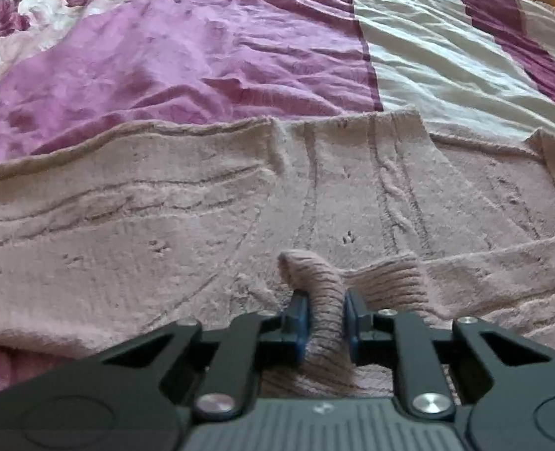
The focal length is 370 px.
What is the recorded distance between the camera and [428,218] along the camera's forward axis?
21.6cm

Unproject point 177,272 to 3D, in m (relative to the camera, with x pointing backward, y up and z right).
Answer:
(-0.172, -0.023, -0.048)

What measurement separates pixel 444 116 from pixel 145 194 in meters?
0.285

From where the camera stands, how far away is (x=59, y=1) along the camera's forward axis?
0.544 m

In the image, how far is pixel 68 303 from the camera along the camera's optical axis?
0.486 ft

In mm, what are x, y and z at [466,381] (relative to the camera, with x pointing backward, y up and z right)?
(-73, -37, 43)

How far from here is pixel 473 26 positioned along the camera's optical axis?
0.648 meters

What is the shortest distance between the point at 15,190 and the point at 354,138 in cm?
24.8

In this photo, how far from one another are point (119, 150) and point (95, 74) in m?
0.177

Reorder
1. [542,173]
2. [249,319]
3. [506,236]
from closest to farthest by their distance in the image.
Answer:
1. [249,319]
2. [506,236]
3. [542,173]

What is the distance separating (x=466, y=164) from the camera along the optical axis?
0.264m

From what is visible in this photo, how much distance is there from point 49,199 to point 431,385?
220mm

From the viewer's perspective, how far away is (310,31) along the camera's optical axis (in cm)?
46.4

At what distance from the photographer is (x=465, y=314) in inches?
6.46

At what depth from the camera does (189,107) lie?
0.893ft

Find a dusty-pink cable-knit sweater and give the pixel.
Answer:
[145, 219]

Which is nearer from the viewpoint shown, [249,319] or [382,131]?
[249,319]

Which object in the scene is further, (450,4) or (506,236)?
(450,4)
